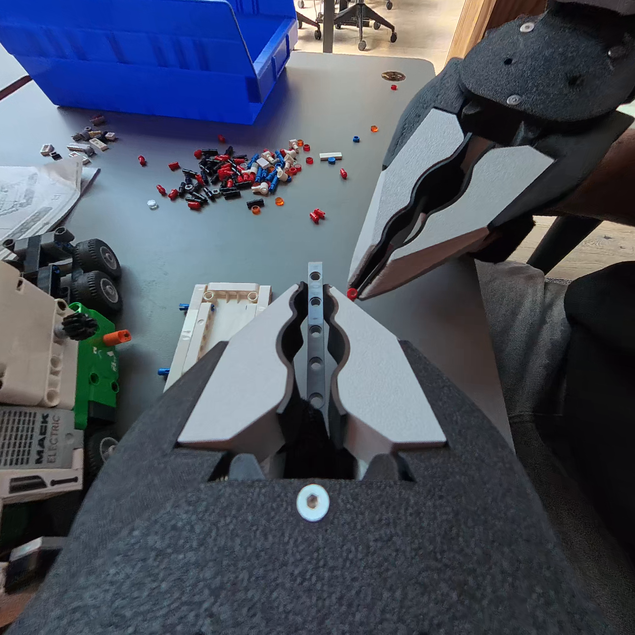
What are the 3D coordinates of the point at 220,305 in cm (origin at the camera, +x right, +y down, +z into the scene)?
(-7.2, -0.9, 19.7)

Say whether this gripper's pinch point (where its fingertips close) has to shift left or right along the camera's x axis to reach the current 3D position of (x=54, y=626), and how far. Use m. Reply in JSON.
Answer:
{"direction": "left", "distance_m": 0.037}

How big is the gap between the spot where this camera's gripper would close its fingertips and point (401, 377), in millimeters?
82

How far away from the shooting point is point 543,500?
26.1 cm

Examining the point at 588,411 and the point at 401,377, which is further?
the point at 588,411

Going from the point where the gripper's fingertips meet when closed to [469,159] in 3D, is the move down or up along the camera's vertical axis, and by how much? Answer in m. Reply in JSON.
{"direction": "up", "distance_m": 0.075}

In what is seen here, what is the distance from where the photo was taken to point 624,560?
20.9 centimetres

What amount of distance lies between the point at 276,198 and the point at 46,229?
198 millimetres

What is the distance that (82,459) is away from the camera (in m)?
0.116

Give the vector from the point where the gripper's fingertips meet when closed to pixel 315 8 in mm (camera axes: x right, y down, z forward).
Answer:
(-25, -3111, 2542)

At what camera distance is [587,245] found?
4.070 feet

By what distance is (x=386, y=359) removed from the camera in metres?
0.088

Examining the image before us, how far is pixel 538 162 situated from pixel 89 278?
25.4cm

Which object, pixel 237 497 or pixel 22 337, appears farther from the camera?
pixel 22 337

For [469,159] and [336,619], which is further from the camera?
[469,159]

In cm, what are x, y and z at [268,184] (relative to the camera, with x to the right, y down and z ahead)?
(-4.9, -13.3, 26.6)

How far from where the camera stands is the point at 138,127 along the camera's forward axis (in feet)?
1.055

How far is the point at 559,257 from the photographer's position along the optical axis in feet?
1.448

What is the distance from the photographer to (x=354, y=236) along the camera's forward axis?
0.235 m

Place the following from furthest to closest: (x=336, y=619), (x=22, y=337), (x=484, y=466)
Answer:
(x=22, y=337) → (x=484, y=466) → (x=336, y=619)

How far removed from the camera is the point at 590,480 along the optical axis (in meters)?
0.220

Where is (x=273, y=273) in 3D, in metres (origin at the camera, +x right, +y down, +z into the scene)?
(-0.035, -0.036, 0.214)

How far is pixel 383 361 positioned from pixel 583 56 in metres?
0.165

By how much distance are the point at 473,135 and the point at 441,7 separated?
4586 mm

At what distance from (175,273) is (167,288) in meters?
0.015

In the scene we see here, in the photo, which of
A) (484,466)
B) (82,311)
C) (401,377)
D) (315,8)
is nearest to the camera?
(484,466)

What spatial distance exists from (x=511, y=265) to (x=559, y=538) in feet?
1.084
